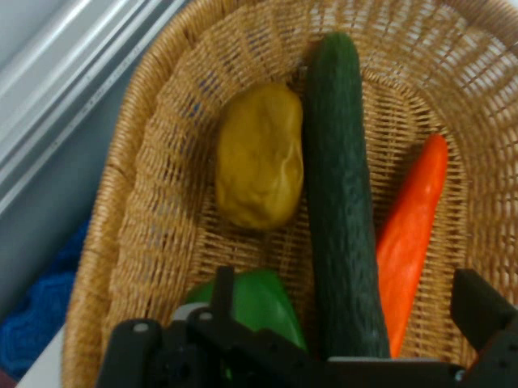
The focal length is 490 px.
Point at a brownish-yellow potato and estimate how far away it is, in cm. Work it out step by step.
Location: (256, 158)
Endpoints: (259, 85), (259, 229)
Size in the image = 229 - 85 = 144 px
Physical size ≈ 8.8 cm
Distance = focal length * physical size / size in the image = 490 * 8.8 / 144 = 29.9 cm
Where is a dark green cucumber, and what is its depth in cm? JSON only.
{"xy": [339, 203], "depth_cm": 26.4}
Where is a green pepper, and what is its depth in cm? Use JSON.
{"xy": [259, 303], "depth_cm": 24.7}
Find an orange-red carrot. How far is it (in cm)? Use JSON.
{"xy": [413, 234], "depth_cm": 29.1}
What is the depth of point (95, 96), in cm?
48.5
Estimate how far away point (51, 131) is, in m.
0.461
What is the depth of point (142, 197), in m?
0.289
